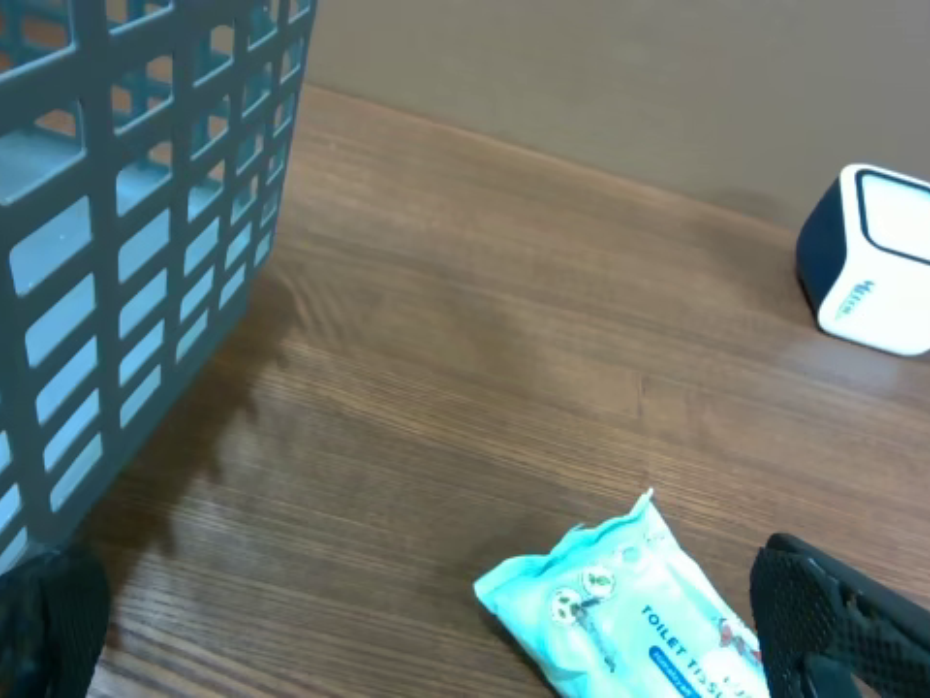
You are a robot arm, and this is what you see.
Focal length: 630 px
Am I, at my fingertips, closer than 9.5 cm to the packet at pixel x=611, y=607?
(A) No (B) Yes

(A)

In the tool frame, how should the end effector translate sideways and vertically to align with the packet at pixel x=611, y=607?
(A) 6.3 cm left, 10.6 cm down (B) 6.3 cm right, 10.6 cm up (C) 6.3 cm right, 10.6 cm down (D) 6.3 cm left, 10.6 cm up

(C)

